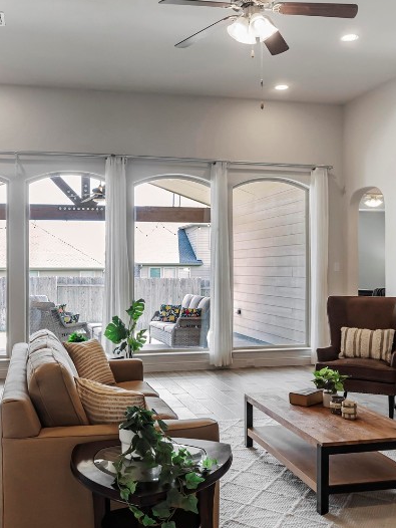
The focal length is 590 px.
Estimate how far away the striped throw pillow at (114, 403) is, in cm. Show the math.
Edge pixels: (76, 388), (145, 406)
Actual size ≈ 30.9 cm
Size in the image = √((145 − 76)² + (406 − 388)²) = 71 px
Distance from the camera = focal length × actual size / size in the image = 590 × 30.9 / 71 = 256.8 cm
